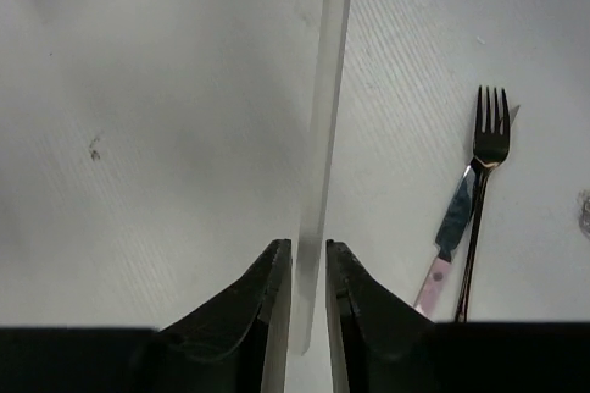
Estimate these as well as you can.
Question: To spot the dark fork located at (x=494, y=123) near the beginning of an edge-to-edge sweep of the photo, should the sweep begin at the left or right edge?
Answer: right

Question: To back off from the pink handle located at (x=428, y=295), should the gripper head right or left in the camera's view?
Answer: left

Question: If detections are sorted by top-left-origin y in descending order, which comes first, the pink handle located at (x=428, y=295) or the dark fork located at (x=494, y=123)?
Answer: the pink handle

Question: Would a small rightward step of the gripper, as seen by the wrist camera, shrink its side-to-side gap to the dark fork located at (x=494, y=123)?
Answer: yes

